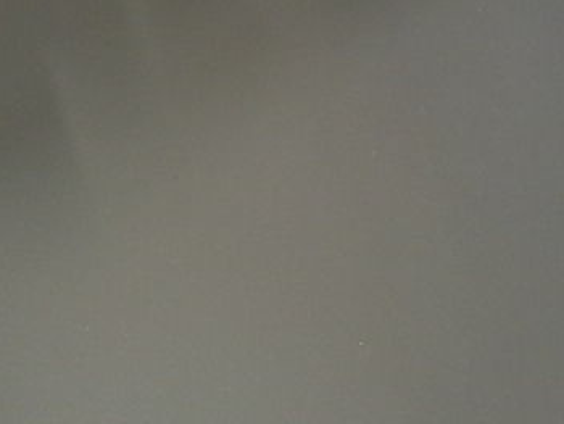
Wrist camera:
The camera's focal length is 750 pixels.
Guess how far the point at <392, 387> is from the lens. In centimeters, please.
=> 40.7 cm
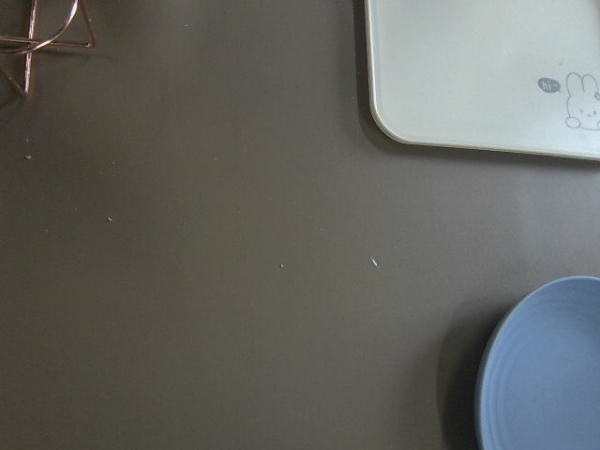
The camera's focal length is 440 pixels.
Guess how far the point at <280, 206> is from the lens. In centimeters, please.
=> 34.1 cm
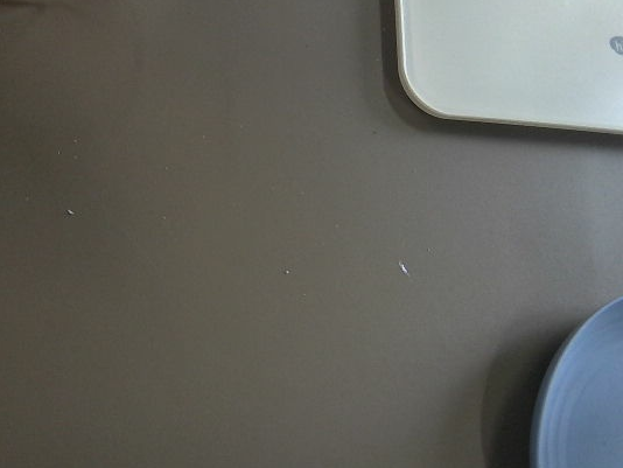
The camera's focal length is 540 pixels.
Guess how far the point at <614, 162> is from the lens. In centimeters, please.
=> 41.5 cm
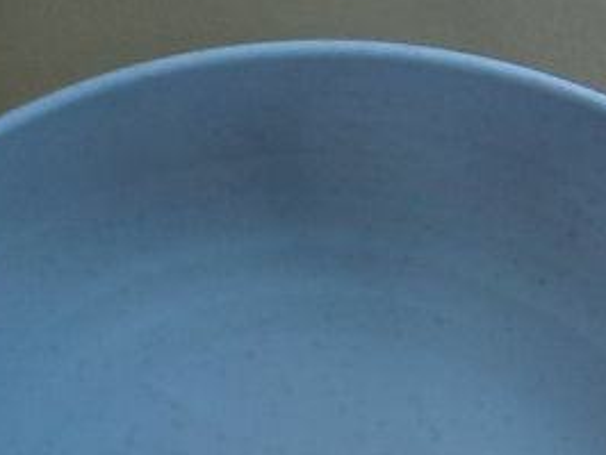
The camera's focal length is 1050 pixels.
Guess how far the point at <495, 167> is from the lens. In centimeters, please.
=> 18.1 cm
